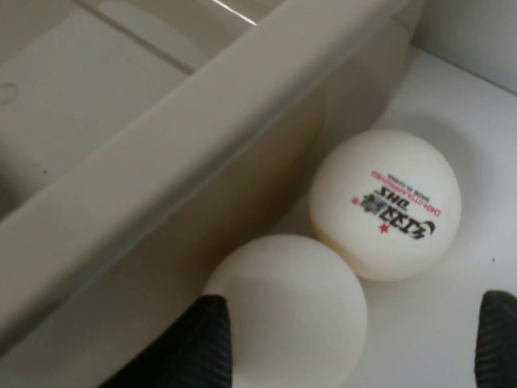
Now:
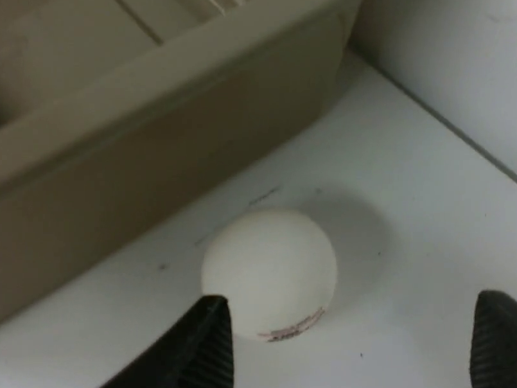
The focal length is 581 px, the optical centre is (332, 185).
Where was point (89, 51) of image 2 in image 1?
[92, 85]
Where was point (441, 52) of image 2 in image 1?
[507, 17]
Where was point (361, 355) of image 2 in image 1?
hidden
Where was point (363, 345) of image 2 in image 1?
hidden
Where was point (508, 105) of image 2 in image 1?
out of view
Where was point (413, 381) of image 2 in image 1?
out of view
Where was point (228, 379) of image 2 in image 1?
on the gripper
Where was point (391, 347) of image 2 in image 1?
out of view
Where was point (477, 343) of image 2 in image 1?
on the gripper
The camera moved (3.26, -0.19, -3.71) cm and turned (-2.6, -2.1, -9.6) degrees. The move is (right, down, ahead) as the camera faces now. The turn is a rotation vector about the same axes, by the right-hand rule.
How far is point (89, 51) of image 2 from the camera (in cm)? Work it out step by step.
Same point in image 1: (92, 85)
Lens distortion: small
Without the rotation = (92, 85) rotated by (2.6, 2.1, 9.6) degrees = (136, 22)
Shift in x = 136 - 89 = 47 px
Pixels from centre = 136 - 332 = -196 px
Depth = (focal length * move right - pixels from centre * move ahead) / shift = (581 * 3.26 - (-196) * (-3.71)) / 47 = (1894.06 - 727.16) / 47 = 1166.9 / 47 = 24.8 cm
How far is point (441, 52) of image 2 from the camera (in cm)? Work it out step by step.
Same point in image 1: (507, 17)
Lens distortion: small
Without the rotation = (507, 17) rotated by (2.6, 2.1, 9.6) degrees = (562, 20)
Shift in x = 562 - 441 = 121 px
Pixels from centre = 562 - 332 = 230 px
Depth = (focal length * move right - pixels from centre * move ahead) / shift = (581 * 3.26 - 230 * (-3.71)) / 121 = (1894.06 - (-853.3)) / 121 = 2747.36 / 121 = 22.7 cm
